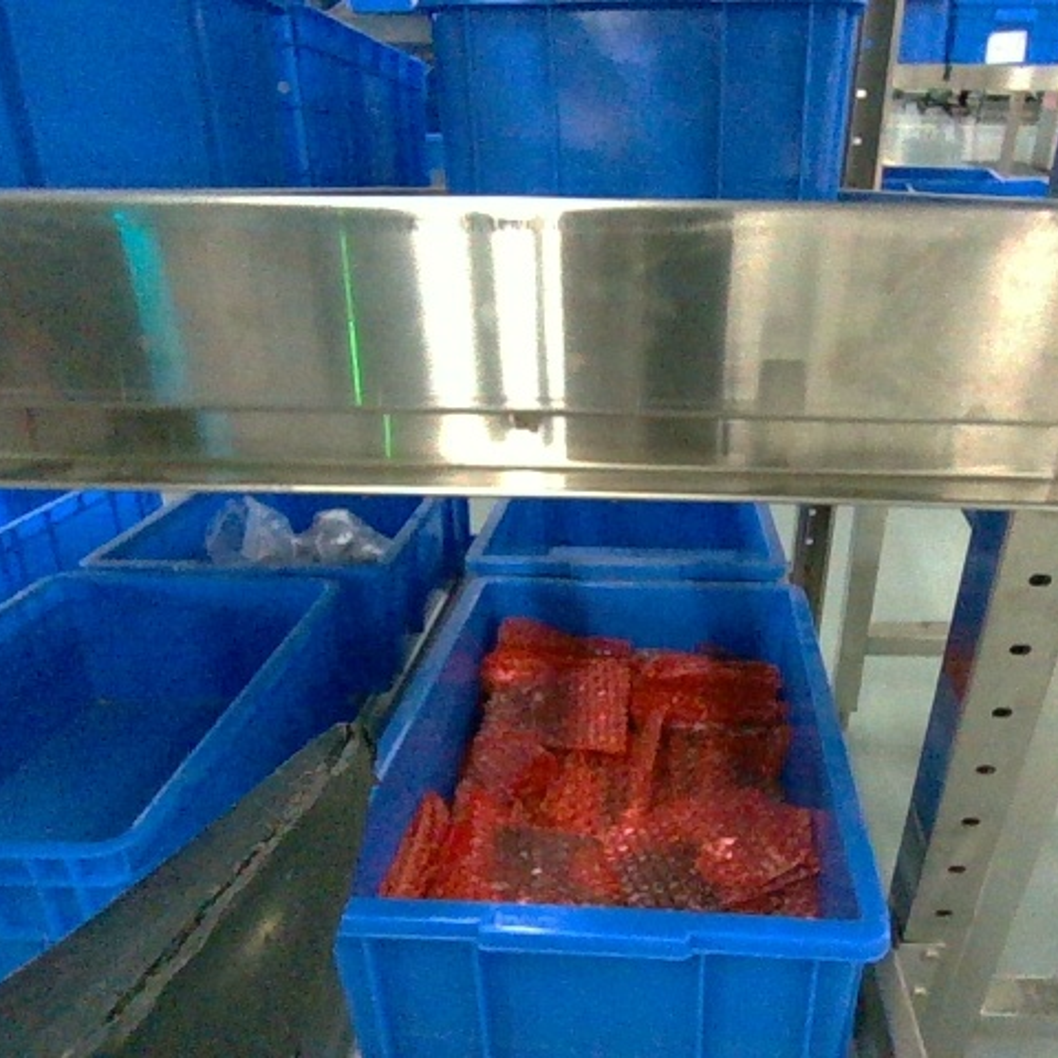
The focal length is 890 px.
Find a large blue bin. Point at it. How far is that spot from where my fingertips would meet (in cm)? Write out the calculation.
Where the fingertips would meet: pixel (721, 749), depth ≈ 10.1 cm
Large blue bin: pixel (571, 98), depth ≈ 70.9 cm
Forward = object depth - fingertip depth = 70.9 - 10.1 = 60.8 cm
Right of the fingertips ≈ -6.5 cm
Down from the fingertips ≈ -38.4 cm
Distance = √(forward² + right² + down²) = √(60.8² + (-6.5)² + (-38.4)²) = 72.2 cm
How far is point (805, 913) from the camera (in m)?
0.62
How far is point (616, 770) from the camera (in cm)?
78.2
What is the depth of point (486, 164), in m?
0.74
